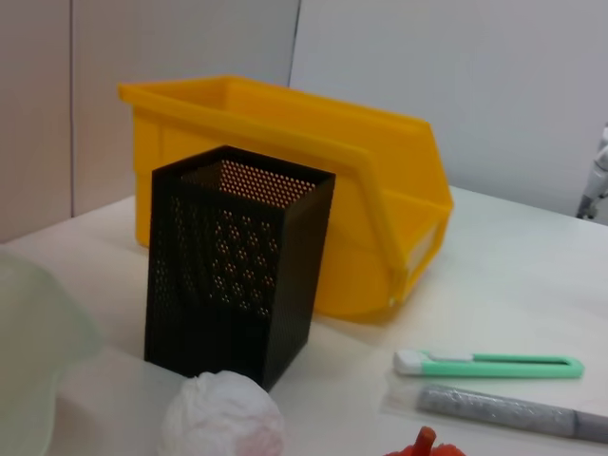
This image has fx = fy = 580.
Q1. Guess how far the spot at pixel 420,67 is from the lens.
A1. It's roughly 0.738 meters from the lens.

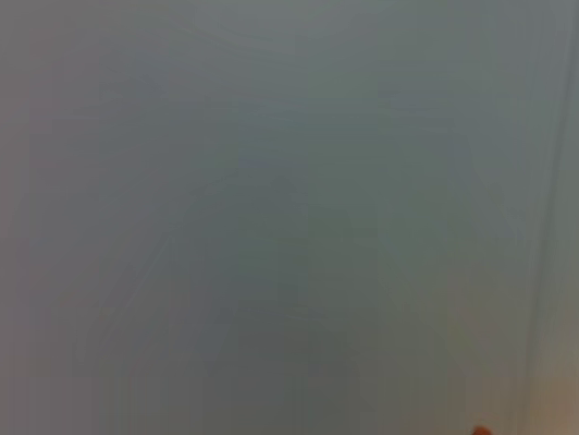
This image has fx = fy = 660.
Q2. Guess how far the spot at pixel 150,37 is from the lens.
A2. It's roughly 0.238 meters from the lens.

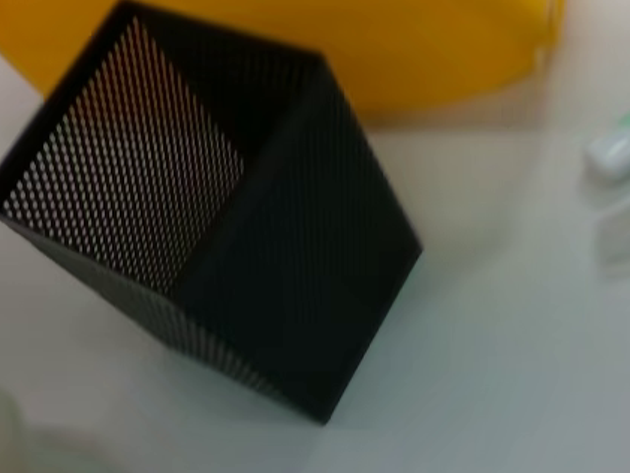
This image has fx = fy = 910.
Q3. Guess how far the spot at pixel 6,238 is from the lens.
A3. It's roughly 0.379 meters from the lens.

